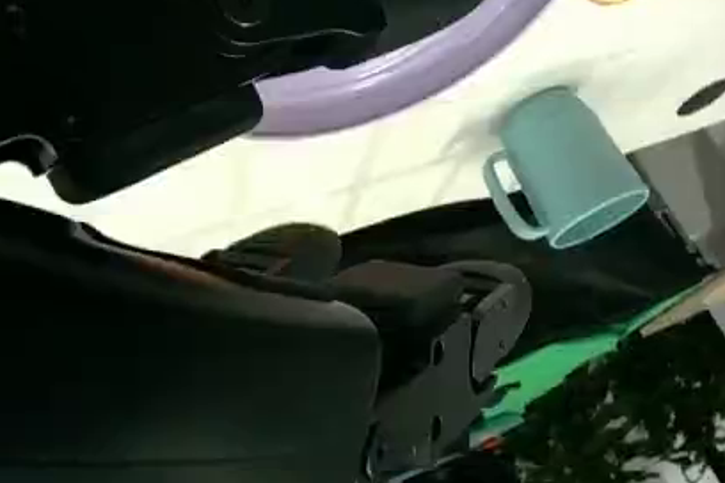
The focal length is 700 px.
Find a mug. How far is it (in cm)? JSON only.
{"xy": [578, 180], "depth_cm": 46.4}
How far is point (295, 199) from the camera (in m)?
0.476
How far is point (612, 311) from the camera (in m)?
1.016
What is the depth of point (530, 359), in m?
1.004
